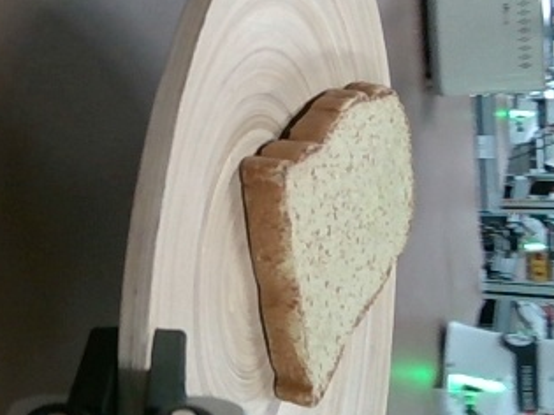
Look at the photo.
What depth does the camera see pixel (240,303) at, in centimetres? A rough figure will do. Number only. 25
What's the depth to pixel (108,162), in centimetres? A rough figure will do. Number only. 30
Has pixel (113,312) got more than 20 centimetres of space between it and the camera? yes
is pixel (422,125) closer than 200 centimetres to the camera yes
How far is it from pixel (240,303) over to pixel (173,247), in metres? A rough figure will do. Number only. 0.07
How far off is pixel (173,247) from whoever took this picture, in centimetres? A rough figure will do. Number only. 19
